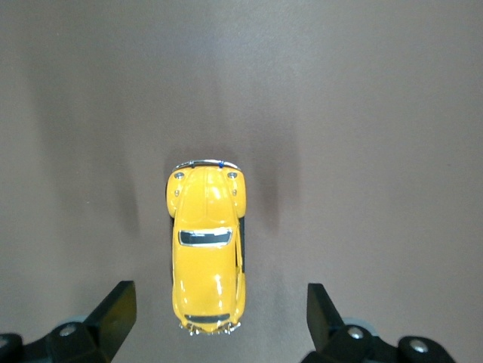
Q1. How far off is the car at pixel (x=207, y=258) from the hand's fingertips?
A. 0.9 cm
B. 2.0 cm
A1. B

